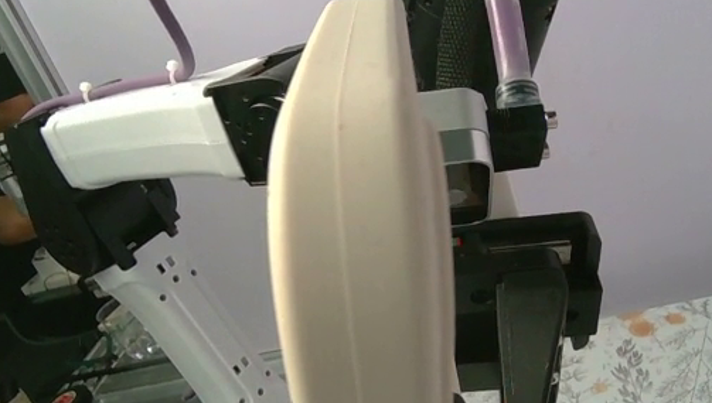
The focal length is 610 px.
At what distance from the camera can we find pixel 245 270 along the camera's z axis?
86.0cm

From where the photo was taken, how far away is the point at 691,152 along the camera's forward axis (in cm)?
68.8

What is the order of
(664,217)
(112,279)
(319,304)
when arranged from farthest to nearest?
(664,217)
(112,279)
(319,304)

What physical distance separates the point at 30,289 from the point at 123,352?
1.684 ft

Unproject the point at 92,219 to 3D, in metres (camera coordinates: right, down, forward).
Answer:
(-0.187, 0.013, 0.440)

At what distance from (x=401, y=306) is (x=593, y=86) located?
2.253 feet

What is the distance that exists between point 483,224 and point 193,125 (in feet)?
0.62

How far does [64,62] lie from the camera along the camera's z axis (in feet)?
2.52

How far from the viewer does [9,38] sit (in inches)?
29.49

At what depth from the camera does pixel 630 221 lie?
2.413 feet

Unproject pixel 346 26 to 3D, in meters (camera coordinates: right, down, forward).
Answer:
(-0.001, -0.021, 0.074)

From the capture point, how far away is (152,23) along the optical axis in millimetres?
724

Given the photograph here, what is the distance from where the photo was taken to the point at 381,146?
0.06 metres

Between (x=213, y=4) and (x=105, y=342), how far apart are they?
71.7 cm

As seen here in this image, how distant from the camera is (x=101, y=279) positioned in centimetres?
46.5

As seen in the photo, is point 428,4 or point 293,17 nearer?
point 428,4

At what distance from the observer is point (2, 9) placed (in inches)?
28.82

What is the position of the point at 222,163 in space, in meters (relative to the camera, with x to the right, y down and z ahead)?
(-0.072, -0.021, 0.335)

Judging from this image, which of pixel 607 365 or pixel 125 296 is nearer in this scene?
pixel 125 296

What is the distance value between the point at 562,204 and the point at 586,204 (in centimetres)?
2.9

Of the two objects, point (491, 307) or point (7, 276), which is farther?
point (7, 276)

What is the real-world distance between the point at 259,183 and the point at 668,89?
53.5 centimetres

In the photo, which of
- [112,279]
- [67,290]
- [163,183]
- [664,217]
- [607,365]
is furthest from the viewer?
[67,290]
